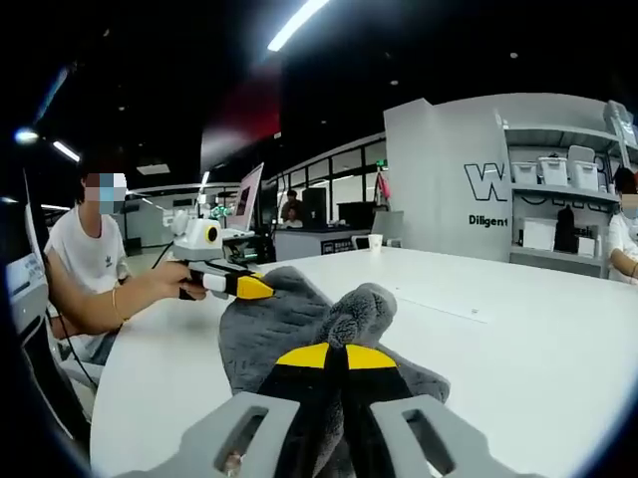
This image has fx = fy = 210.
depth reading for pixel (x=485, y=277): 52.8 centimetres
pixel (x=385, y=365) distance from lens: 8.2 centimetres
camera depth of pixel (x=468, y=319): 30.6 centimetres
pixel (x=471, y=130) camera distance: 193.1 centimetres
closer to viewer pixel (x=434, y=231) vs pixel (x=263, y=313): pixel (x=263, y=313)
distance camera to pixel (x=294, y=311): 24.7 centimetres
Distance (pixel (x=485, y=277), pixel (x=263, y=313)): 64.2 centimetres
